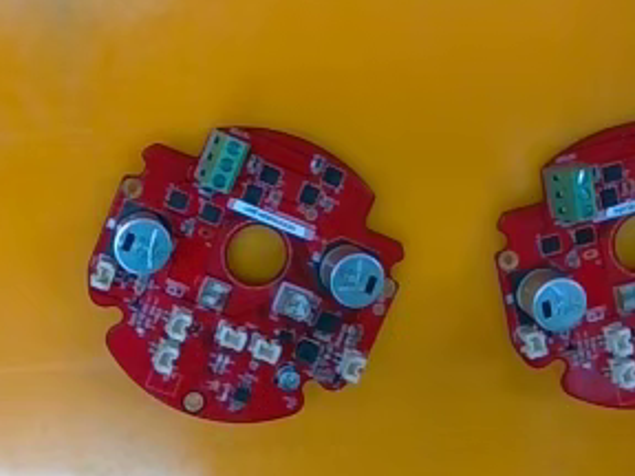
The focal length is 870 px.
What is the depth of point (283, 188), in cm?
26.0
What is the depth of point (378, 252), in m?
0.267
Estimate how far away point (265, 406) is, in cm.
27.5
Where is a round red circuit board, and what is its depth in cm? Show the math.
Pixel: (184, 325)
Endpoints: (187, 413), (297, 139)
Size in the image = √((297 − 187)² + (413 − 139)²) = 295 px
Real size ≈ 9.4 cm
Distance from the camera = focal length × real size / size in the image = 870 × 9.4 / 295 = 27.7 cm
